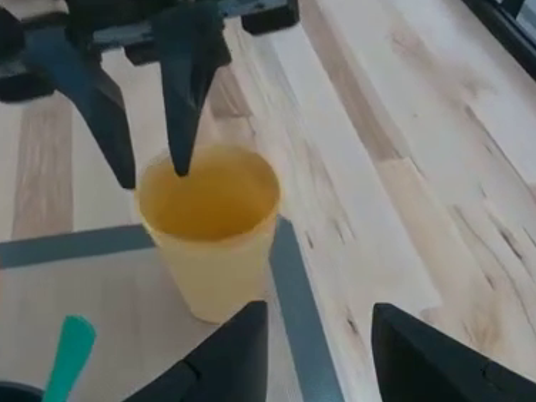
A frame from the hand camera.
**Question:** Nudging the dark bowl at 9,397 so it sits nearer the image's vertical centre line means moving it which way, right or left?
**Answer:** right

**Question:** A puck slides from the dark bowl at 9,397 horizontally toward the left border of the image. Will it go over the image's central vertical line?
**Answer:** no

